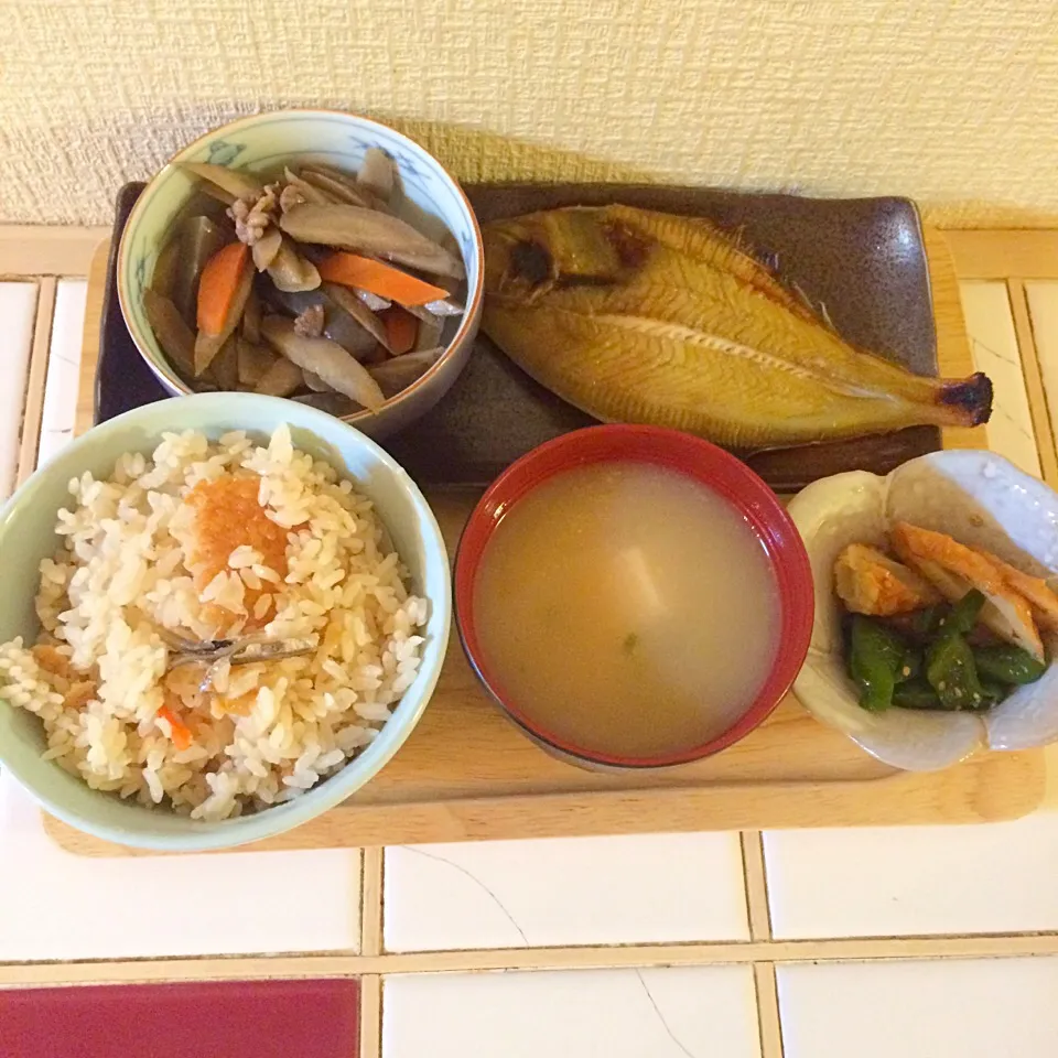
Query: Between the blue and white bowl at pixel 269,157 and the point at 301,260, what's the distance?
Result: Roughly 0.038m
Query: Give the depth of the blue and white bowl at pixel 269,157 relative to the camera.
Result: Roughly 0.521m
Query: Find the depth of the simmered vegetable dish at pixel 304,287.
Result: Roughly 0.511m
